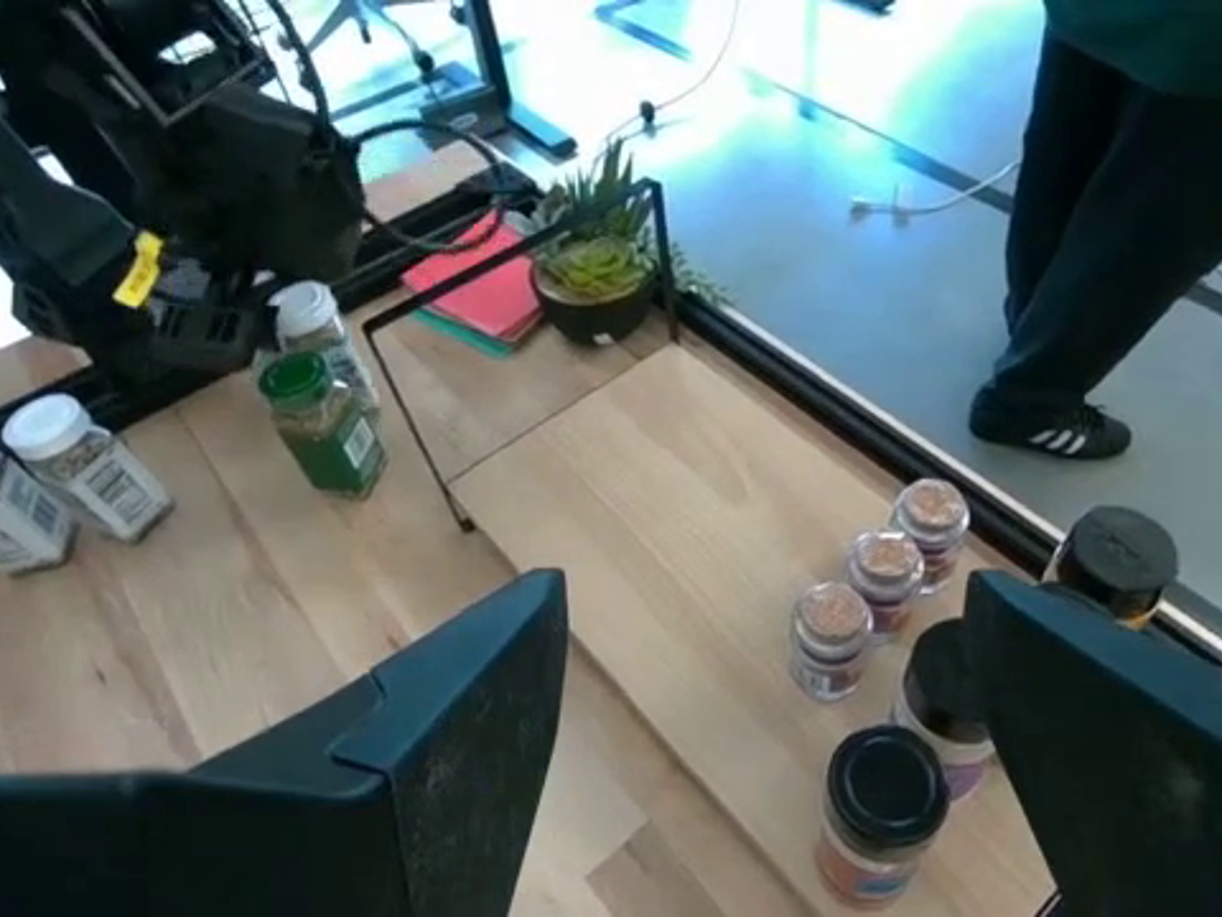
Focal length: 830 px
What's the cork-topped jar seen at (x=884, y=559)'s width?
1.3 inches
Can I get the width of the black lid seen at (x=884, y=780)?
1.7 inches
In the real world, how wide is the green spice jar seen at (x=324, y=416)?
2.2 inches
